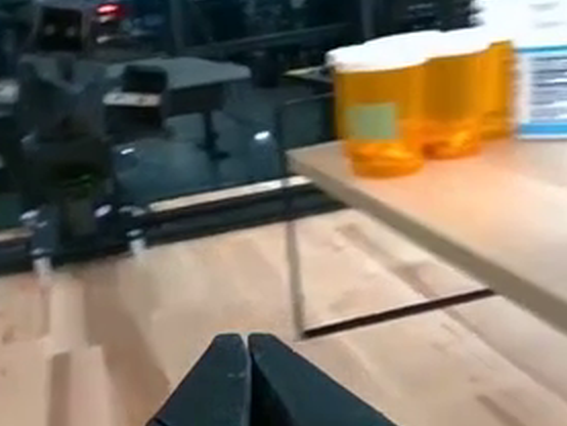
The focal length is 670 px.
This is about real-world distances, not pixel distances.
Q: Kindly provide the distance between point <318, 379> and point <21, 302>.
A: About 23.4 inches.
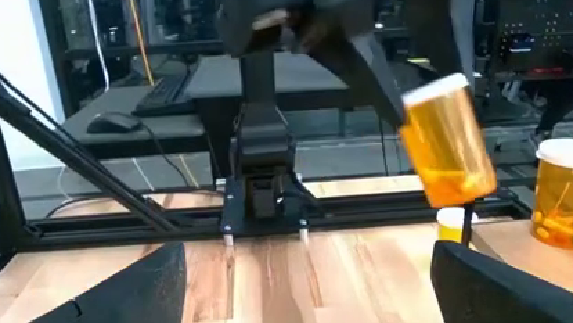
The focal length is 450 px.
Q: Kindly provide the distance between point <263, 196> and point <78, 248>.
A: About 10.6 inches.
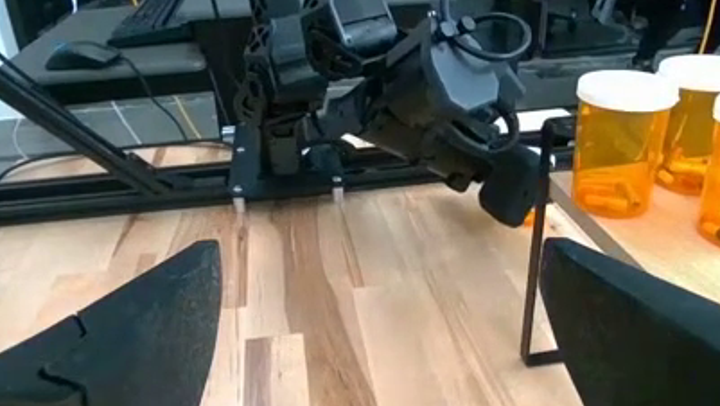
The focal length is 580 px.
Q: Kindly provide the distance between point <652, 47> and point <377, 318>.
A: About 96.5 inches.
